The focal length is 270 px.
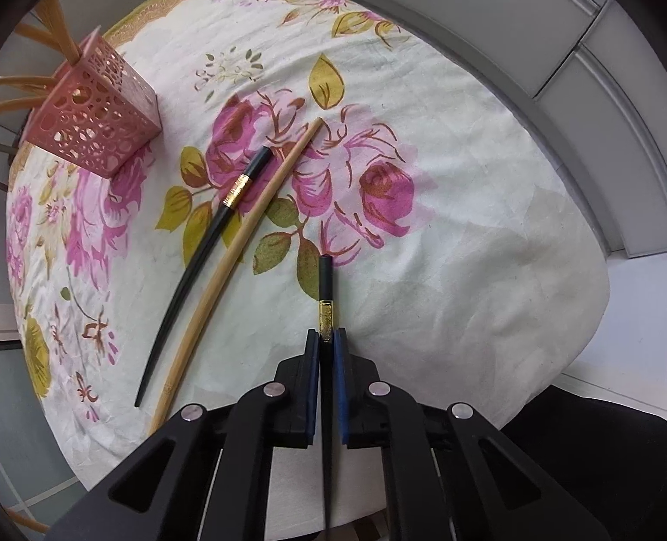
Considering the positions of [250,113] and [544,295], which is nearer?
[544,295]

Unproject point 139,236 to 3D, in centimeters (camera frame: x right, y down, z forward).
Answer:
(-13.1, -2.3, 14.4)

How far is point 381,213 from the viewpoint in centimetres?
13.0

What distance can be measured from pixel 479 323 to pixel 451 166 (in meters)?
0.09

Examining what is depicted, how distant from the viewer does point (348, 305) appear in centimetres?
12.8

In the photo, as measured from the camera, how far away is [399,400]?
7.2 cm

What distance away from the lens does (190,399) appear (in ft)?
0.43

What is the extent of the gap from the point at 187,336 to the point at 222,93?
0.17 meters

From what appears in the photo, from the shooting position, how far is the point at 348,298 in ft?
0.42

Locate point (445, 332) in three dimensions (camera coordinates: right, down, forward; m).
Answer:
(0.056, 0.031, 0.122)

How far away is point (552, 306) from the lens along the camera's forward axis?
115 mm

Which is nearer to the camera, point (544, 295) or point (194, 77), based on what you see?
point (544, 295)

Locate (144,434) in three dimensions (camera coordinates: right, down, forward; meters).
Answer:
(-0.138, 0.121, 0.129)

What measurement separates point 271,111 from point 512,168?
0.498 feet

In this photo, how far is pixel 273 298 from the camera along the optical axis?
0.13 metres

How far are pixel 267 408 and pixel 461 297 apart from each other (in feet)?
0.34

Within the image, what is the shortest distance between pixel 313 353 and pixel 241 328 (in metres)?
0.05

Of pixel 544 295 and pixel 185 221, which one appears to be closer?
pixel 544 295

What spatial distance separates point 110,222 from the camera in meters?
0.15

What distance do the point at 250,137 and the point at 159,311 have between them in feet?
0.40

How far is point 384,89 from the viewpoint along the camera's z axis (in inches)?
5.37
